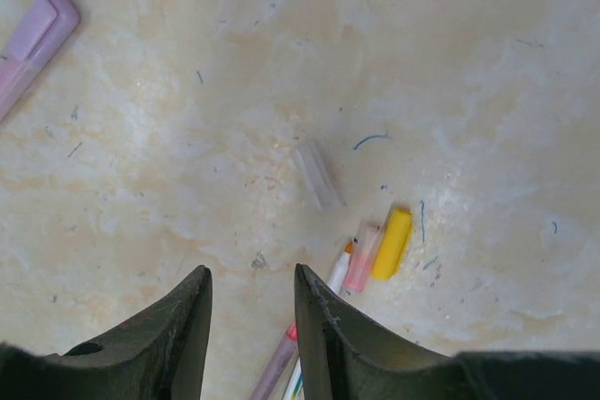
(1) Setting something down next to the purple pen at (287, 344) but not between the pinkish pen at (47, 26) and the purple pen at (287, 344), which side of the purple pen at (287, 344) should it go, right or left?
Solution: Right.
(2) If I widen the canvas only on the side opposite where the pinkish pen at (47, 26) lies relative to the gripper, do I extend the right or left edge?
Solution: Right.
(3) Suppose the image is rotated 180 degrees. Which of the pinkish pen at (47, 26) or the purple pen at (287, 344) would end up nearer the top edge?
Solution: The purple pen.
